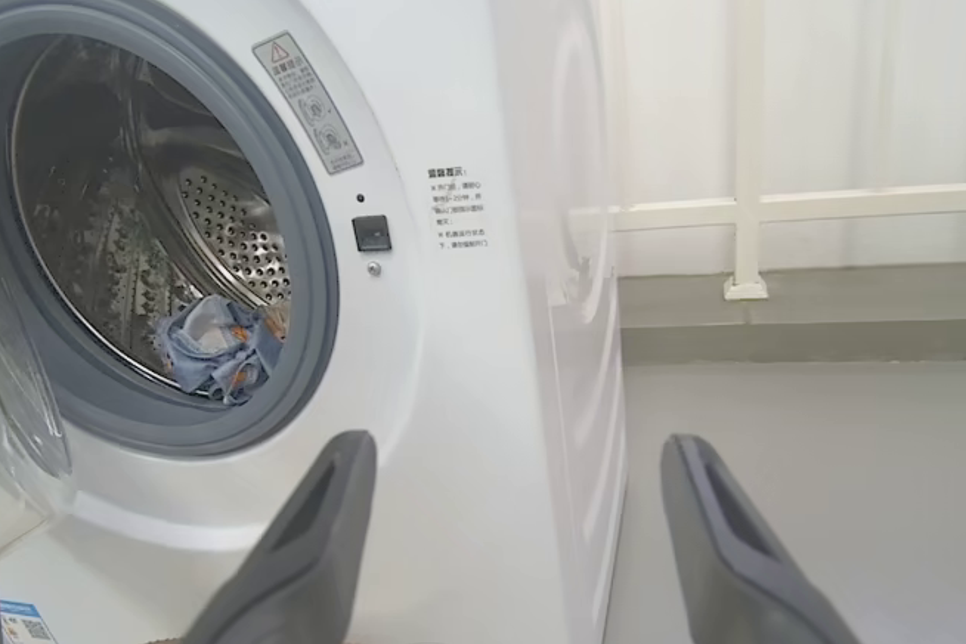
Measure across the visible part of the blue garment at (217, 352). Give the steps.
Physical size: about 8.9 cm
Endpoints: (174, 376), (267, 326)
Size in the image = sqrt((267 - 174)^2 + (376 - 326)^2) = 106 px
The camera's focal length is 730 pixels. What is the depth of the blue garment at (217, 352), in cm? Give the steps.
Distance from the camera = focal length * physical size / size in the image = 730 * 8.9 / 106 = 61.3 cm
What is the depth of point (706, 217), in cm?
131.4
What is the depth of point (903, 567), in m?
0.794
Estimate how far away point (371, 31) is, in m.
0.382
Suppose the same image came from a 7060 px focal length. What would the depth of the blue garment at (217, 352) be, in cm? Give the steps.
Distance from the camera = focal length * physical size / size in the image = 7060 * 8.9 / 106 = 592.8 cm
